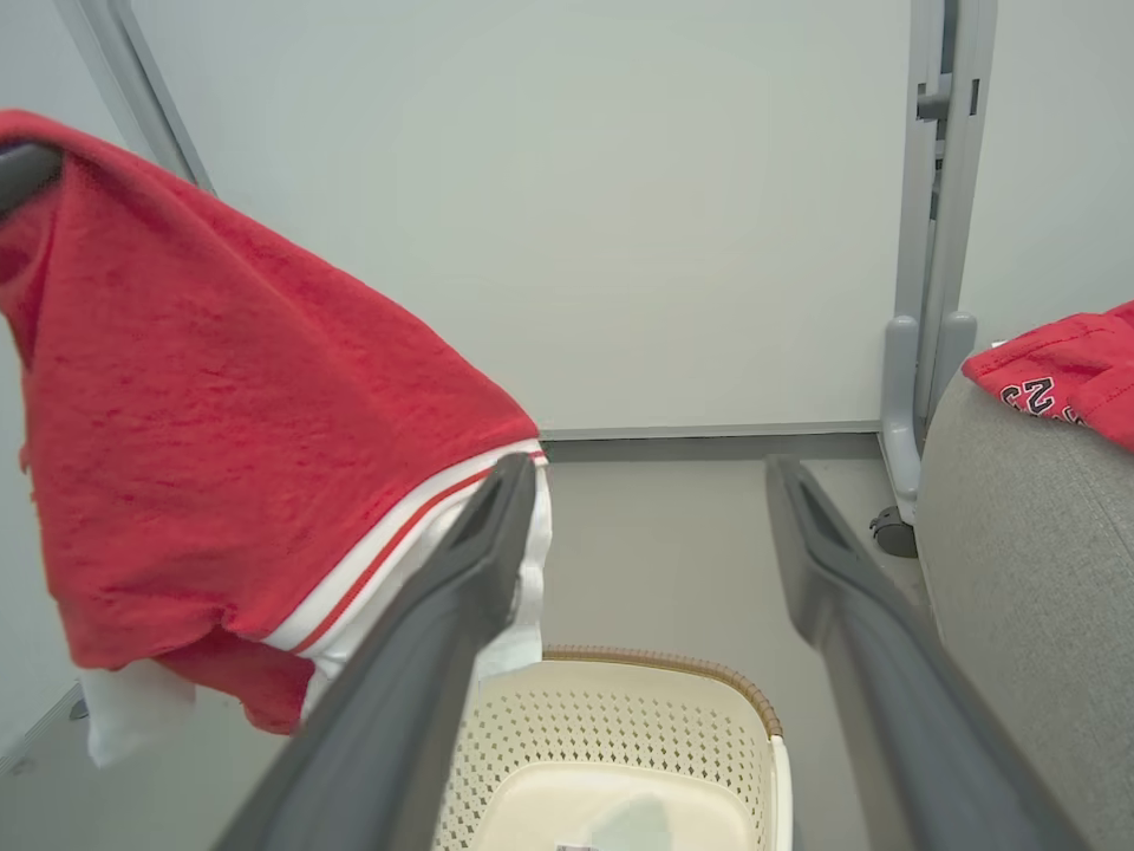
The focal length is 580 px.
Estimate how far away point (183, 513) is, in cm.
16.9
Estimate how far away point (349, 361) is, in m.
0.179
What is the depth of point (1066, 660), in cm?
27.9
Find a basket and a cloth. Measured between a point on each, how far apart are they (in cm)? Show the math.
Basket: pixel (616, 740), depth ≈ 52.1 cm
Cloth: pixel (265, 427), depth ≈ 17.5 cm
Difference across the image ≈ 30.1 cm
Depth difference = 52.1 - 17.5 = 34.6 cm
Straight-line distance = √(difference across the image² + depth difference²) = √(30.1² + 34.6²) = 45.9 cm
